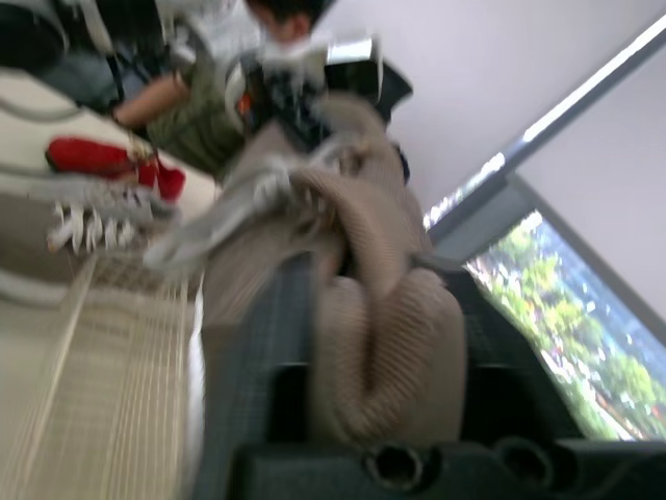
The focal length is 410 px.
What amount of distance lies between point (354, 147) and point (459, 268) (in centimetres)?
8.2

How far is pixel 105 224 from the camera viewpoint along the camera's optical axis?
1.321ft

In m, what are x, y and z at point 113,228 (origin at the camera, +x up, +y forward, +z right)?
(0.020, 0.403, -0.220)

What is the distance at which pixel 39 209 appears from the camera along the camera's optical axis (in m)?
0.368

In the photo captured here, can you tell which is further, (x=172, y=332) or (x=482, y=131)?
(x=482, y=131)

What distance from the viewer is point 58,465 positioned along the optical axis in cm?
28.6

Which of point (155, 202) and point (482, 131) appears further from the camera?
point (482, 131)

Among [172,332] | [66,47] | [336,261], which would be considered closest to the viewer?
[336,261]

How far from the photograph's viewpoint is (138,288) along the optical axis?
40.0 cm

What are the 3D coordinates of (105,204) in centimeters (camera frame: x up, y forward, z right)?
(4.9, 45.0, -25.5)

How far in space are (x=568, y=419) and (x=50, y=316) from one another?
41.8cm

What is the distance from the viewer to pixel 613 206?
2.907 feet

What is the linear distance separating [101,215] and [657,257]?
105.0 cm

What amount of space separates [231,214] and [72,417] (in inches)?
11.40

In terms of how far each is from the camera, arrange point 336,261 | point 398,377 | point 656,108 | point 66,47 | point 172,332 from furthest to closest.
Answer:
point 656,108 → point 172,332 → point 66,47 → point 336,261 → point 398,377

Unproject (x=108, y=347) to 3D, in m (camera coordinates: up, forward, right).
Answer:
(-0.092, 0.371, -0.208)

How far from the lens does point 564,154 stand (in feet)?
2.996

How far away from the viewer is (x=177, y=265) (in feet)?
0.462

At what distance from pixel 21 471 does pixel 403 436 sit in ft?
1.085

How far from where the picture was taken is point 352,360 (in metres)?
0.062

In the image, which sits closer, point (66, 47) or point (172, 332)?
point (66, 47)

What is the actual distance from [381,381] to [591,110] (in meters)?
1.043

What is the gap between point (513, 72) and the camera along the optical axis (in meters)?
0.935
